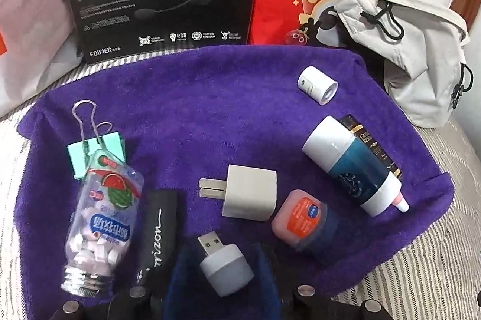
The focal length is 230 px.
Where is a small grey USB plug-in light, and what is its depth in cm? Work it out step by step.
Location: (225, 268)
Endpoints: (203, 272), (240, 251)
Size in the image = √((240 - 203)² + (272 - 251)²) = 43 px
True size ≈ 2.2 cm
Distance = focal length · true size / size in the image = 230 · 2.2 / 43 = 11.8 cm
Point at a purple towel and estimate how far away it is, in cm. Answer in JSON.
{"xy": [190, 114], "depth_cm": 18.0}
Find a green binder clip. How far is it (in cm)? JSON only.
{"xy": [81, 151], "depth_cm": 13.8}
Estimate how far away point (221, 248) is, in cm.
11.5
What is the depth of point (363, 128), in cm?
18.0
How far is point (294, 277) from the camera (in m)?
0.086
